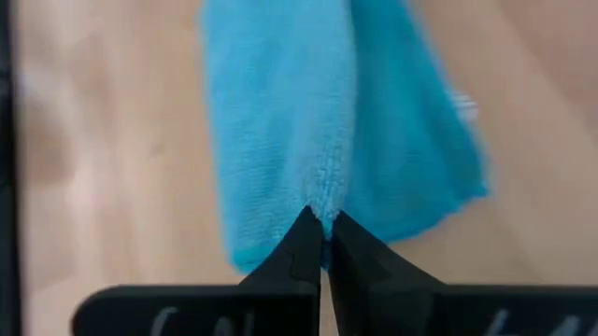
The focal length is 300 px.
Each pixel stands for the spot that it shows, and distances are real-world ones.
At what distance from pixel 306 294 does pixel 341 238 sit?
39 millimetres

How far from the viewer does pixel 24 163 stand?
0.781ft

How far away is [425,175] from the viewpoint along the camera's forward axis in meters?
0.133

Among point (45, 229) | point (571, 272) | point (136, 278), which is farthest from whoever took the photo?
point (45, 229)

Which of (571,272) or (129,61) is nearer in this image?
(571,272)

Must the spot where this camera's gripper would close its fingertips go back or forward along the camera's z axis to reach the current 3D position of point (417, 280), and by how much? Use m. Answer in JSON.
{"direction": "back", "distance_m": 0.054}

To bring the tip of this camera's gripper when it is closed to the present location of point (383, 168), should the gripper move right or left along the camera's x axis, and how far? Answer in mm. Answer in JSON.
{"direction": "right", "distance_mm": 26}

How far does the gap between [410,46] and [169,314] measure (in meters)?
0.152

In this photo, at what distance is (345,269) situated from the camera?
0.072 meters

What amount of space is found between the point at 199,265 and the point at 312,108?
0.110m

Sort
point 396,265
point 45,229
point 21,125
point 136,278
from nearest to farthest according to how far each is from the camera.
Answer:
point 396,265, point 136,278, point 45,229, point 21,125

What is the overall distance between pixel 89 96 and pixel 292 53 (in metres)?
0.180

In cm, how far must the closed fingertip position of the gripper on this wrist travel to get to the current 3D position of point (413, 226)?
4.6

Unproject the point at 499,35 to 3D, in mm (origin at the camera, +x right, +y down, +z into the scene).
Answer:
(99, -66, 149)

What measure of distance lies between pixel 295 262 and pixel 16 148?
0.289 metres

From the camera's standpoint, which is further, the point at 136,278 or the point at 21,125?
the point at 21,125

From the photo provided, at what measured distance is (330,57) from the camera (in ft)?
0.437

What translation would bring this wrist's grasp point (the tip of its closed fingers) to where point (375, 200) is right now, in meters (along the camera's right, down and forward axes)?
(0.022, -0.005, 0.021)

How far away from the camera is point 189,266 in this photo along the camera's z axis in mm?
173

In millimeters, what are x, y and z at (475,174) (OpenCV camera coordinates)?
(78, 2, 133)

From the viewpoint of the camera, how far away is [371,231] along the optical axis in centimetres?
13.0

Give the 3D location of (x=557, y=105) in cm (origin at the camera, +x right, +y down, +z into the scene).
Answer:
(11.6, -2.9, 13.5)

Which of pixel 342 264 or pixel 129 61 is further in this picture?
pixel 129 61

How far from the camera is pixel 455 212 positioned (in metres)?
0.135

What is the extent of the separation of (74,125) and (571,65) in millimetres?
310

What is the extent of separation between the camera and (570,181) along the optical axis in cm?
12.7

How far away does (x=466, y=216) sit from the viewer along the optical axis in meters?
0.136
